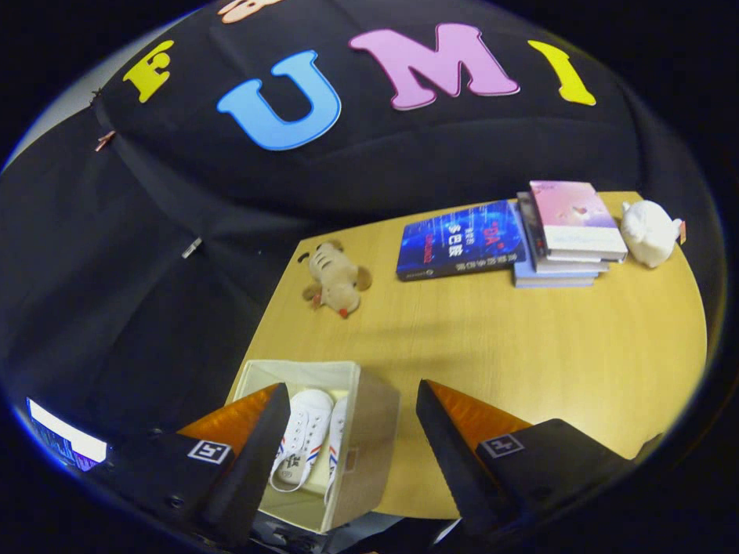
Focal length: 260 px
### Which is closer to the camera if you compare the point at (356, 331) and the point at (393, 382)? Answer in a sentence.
Comparing the point at (356, 331) and the point at (393, 382), the smaller distance from the camera belongs to the point at (393, 382).

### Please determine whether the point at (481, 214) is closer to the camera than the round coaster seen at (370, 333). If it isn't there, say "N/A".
N/A

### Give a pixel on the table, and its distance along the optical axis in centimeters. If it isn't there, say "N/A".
(550, 349), 32.2 centimeters

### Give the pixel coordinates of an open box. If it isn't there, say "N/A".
(369, 434)

